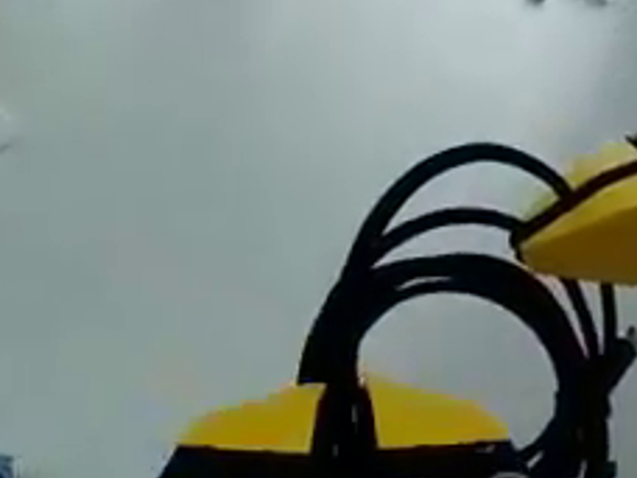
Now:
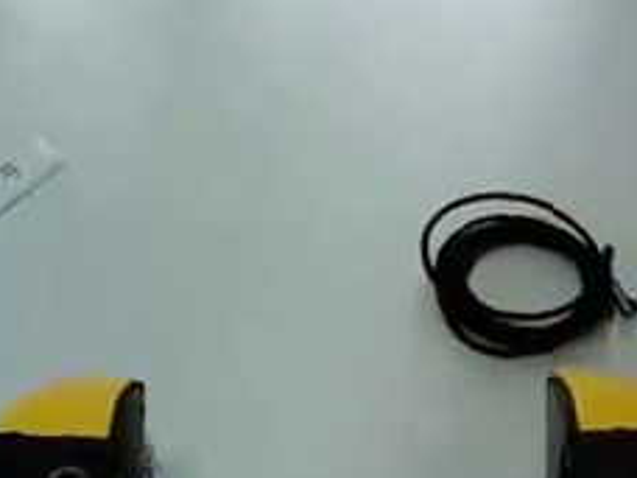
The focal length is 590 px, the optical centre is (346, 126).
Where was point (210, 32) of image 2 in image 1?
[207, 43]
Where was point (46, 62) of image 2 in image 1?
[39, 23]
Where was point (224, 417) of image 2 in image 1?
[98, 443]
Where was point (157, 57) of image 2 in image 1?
[147, 53]
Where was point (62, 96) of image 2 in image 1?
[44, 64]
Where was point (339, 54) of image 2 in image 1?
[324, 106]
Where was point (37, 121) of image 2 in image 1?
[12, 82]
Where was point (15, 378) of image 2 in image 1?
out of view
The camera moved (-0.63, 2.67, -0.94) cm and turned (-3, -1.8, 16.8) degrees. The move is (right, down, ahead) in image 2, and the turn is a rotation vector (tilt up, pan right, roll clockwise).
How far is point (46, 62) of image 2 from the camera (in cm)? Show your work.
Match in image 1: (39, 23)
Lens distortion: too large to triangulate
Depth ≈ 56.9 cm
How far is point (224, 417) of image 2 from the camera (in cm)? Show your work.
Match in image 1: (98, 443)
Lens distortion: too large to triangulate
Depth ≈ 26.3 cm
